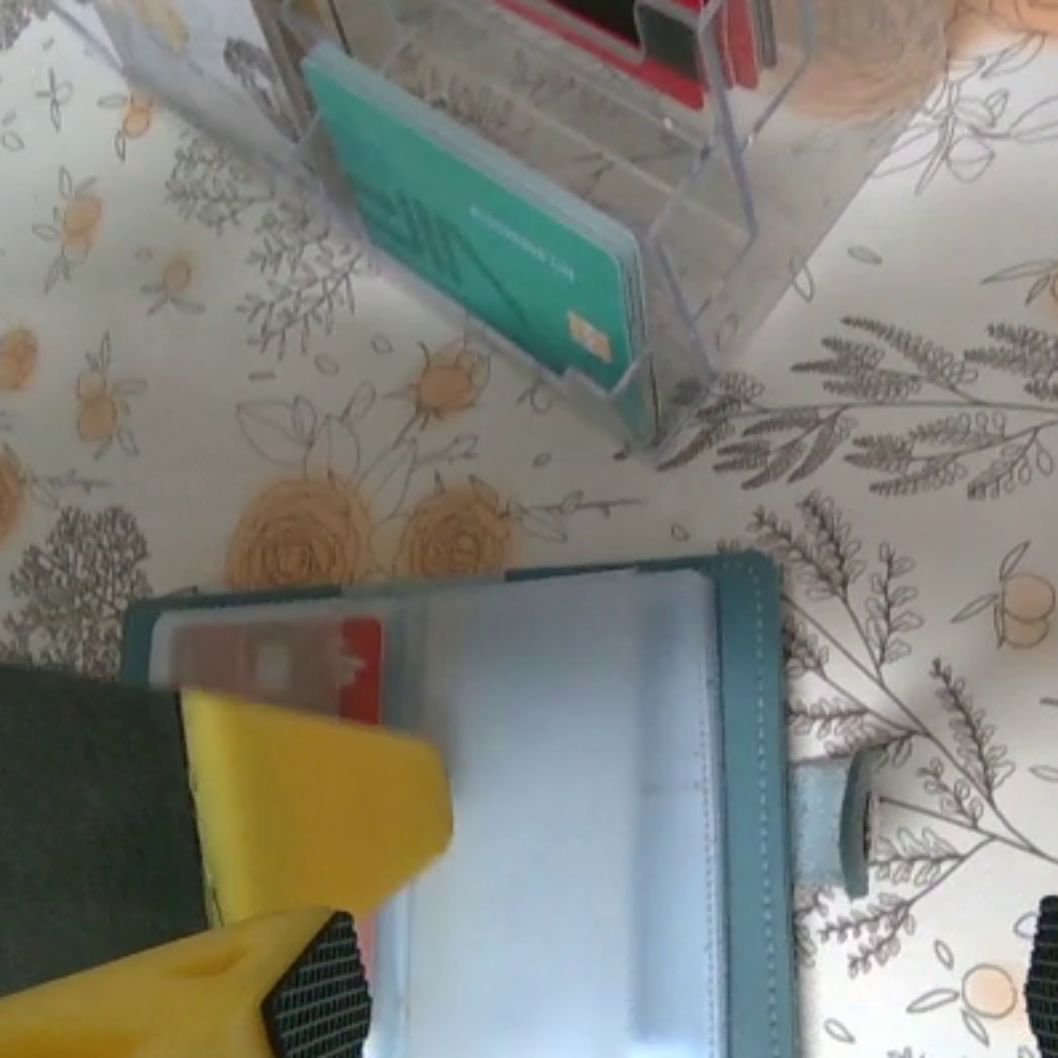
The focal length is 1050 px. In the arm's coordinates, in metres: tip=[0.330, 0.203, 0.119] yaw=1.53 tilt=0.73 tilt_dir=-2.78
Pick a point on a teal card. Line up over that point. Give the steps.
Teal card: at (497, 235)
Spot straight below the gripper: (880, 864)
Offset right in the image: about -0.058 m
Offset up in the image: about 0.115 m
Image right, in the arm's axes = (cos(yaw), sin(yaw)) = (cos(1.53), sin(1.53)) = (0.041, 0.999)
Image up, in the arm's axes = (-sin(yaw), cos(yaw)) = (-0.999, 0.041)
Move = offset right * image right + offset up * image up = -0.058 * (0.041, 0.999) + 0.115 * (-0.999, 0.041) = (-0.117, -0.053) m
New position = tip + move = (0.330, 0.203) + (-0.117, -0.053) = (0.213, 0.150) m
Distance to move = sqrt((-0.117)^2 + (-0.053)^2) = 0.128 m
Lined up to begin with (within 0.02 m)? 0.128 >= 0.02, so no
